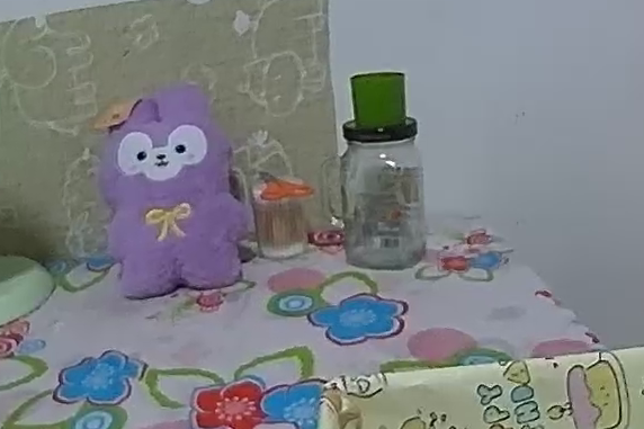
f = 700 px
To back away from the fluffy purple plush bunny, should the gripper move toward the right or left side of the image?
Right.

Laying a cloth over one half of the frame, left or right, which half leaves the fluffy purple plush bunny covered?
Left.

